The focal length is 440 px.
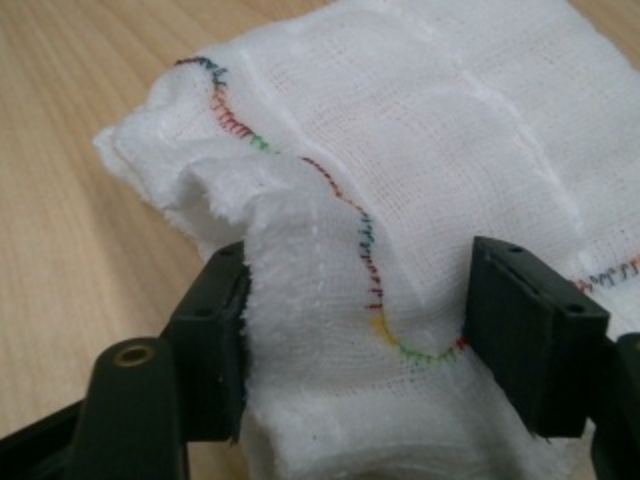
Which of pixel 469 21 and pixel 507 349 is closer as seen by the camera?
pixel 507 349

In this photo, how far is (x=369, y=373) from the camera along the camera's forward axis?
8.3 centimetres

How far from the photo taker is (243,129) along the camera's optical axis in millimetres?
104

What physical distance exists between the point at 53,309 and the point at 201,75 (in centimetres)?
6.8

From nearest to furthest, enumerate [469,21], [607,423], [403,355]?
[607,423] → [403,355] → [469,21]

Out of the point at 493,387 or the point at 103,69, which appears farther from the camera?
the point at 103,69

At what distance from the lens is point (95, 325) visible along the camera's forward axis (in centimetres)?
10.5

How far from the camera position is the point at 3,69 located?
0.458 feet

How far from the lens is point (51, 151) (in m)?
0.127

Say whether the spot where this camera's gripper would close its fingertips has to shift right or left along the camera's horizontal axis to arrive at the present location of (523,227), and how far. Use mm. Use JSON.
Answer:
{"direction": "right", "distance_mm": 36}

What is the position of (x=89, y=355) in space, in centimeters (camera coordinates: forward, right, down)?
(10.2, -5.4, 2.7)

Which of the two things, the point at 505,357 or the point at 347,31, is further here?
the point at 347,31

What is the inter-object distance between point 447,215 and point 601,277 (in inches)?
1.58

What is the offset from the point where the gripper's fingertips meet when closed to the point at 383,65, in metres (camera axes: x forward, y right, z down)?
(0.008, 0.006, -0.055)

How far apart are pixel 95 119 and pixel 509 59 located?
0.414 ft

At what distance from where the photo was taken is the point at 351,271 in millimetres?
82

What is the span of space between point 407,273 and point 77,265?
3.26 inches

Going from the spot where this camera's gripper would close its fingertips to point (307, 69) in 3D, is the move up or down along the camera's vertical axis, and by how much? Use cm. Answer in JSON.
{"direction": "up", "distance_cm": 5.2}

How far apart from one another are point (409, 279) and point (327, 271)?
0.021 m

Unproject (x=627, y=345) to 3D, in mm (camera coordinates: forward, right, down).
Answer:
(62, 45, 15)

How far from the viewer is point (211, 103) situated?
0.105 m

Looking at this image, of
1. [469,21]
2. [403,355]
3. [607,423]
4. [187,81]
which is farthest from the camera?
[469,21]

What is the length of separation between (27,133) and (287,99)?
3.17 inches

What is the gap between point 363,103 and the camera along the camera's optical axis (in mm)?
112

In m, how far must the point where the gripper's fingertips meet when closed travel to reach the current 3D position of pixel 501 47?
0.080

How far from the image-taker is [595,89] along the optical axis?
123mm

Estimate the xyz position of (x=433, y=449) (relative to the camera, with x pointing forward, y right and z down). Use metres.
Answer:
(0.080, 0.021, 0.039)
